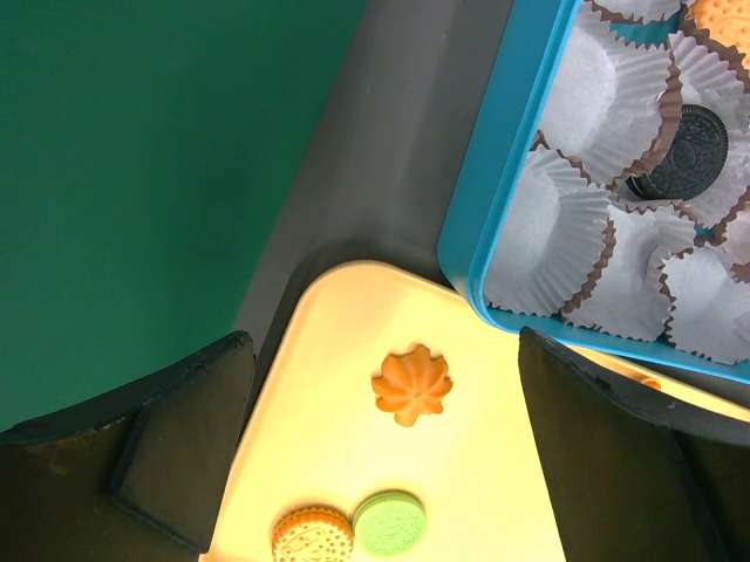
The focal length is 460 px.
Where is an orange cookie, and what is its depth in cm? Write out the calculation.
Location: (313, 533)
Opposite edges: (273, 534), (352, 534)
Apparent size = 352 - 273 = 79 px
Actual size ≈ 4.5 cm
Depth = focal length × actual size / apparent size = 460 × 4.5 / 79 = 26.2 cm
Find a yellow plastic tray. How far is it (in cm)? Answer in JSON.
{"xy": [319, 444], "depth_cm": 25.4}
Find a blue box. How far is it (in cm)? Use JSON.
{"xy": [537, 32], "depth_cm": 16.6}
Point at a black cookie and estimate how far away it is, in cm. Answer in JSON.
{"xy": [691, 166], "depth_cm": 21.2}
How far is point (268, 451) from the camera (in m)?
0.25
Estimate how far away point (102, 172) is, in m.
0.18
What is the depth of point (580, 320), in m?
0.21
